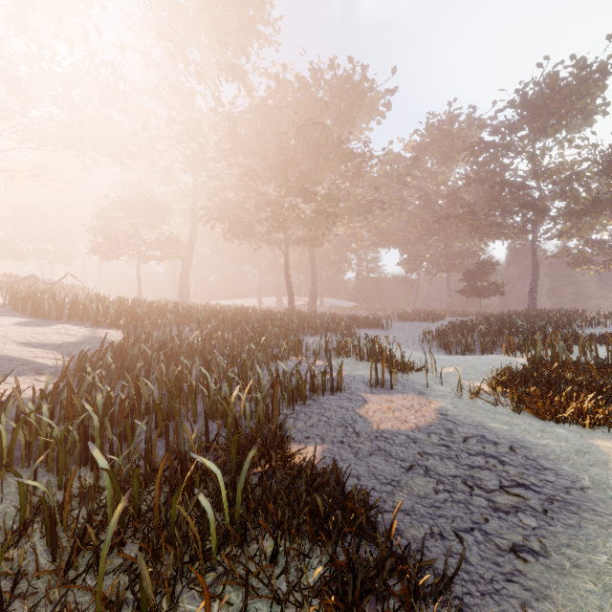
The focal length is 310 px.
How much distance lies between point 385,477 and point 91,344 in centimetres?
1242

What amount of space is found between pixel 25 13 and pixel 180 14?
21122mm

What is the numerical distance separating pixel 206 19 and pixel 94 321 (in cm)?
3851

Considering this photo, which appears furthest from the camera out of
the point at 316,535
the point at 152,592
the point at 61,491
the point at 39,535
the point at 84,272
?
the point at 84,272

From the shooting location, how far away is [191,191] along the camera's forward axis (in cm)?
3959

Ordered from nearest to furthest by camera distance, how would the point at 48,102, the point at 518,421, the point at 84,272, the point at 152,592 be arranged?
the point at 152,592 → the point at 518,421 → the point at 48,102 → the point at 84,272

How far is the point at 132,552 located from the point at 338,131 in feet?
149

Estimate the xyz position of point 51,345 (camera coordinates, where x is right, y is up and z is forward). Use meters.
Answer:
(-9.15, -1.42, 10.98)

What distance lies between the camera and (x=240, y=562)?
2.88 metres

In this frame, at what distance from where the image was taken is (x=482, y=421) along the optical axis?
6352 mm

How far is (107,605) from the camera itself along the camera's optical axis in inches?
96.2

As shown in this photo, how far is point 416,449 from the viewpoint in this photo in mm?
5242

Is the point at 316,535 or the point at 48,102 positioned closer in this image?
the point at 316,535

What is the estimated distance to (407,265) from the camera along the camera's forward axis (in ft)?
199

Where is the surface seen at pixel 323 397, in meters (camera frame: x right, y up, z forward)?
(0.49, -2.52, 8.43)

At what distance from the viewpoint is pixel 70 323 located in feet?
46.8

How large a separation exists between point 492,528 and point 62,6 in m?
40.6

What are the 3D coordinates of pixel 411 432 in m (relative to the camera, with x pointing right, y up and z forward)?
(2.05, -2.46, 5.93)

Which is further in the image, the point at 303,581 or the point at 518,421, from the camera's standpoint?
the point at 518,421

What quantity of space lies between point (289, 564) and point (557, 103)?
47224 mm

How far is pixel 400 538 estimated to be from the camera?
3.29 meters

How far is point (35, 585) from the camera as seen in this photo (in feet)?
9.43

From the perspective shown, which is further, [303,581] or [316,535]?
[316,535]
